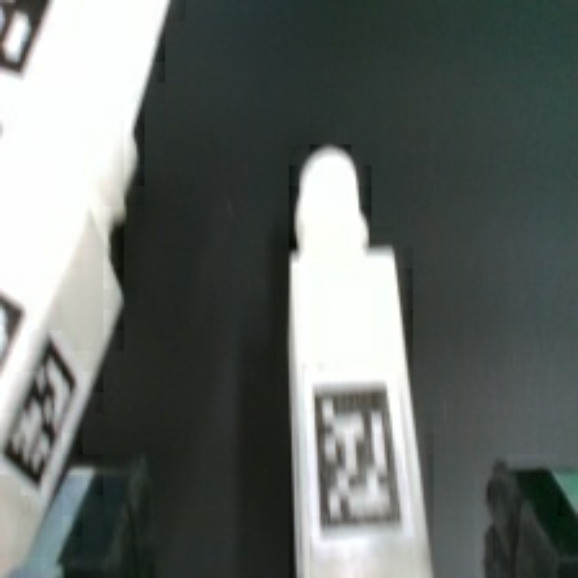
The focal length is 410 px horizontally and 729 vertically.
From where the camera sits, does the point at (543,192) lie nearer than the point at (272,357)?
no
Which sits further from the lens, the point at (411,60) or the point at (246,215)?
My answer is the point at (411,60).
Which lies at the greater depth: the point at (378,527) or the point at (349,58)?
That would be the point at (349,58).
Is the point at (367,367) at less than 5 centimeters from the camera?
no
